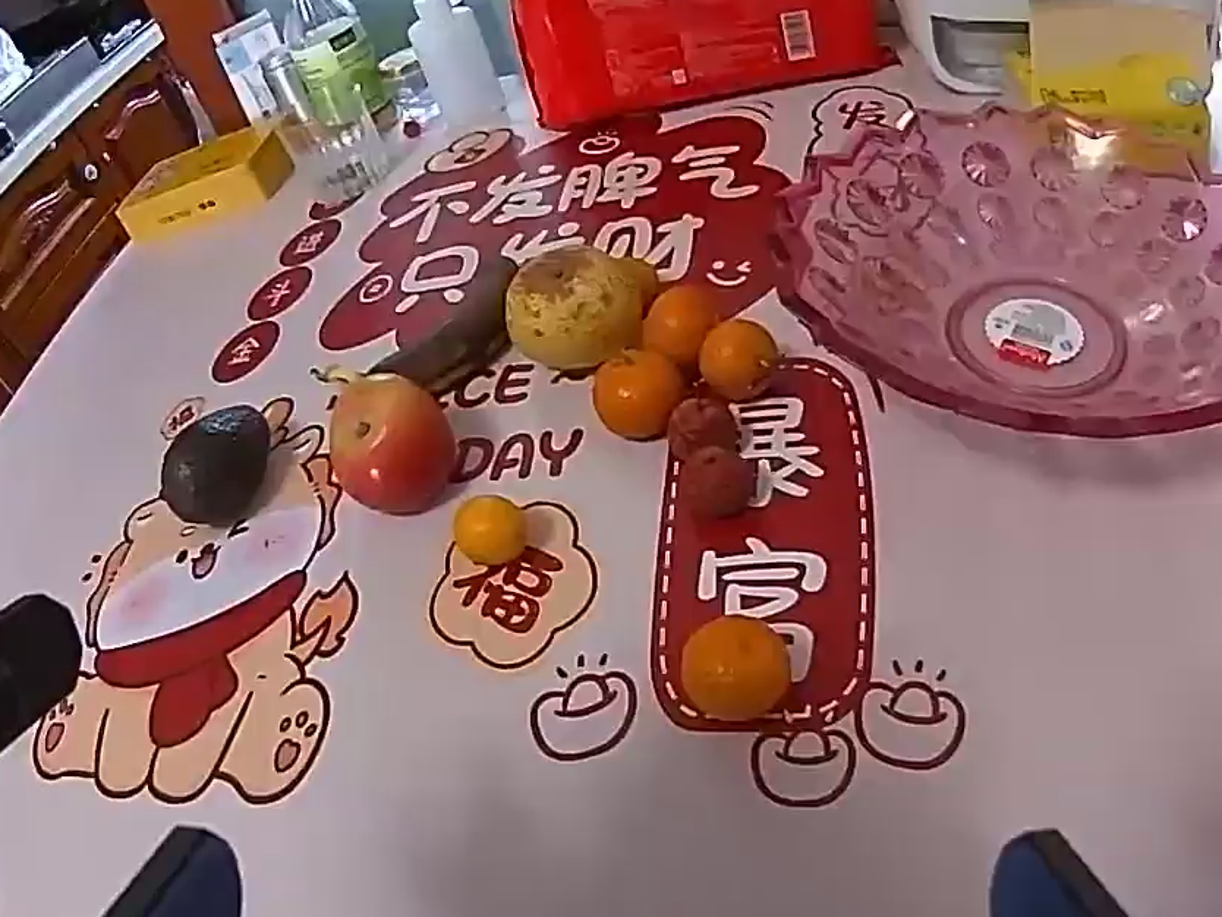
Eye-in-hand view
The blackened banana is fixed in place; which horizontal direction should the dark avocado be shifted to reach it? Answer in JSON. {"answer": "right"}
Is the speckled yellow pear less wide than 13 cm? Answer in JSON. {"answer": true}
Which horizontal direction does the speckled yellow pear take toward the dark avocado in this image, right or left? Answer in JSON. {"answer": "left"}
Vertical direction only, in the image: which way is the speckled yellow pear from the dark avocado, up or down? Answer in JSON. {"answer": "up"}
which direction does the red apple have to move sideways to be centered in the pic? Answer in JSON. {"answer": "right"}
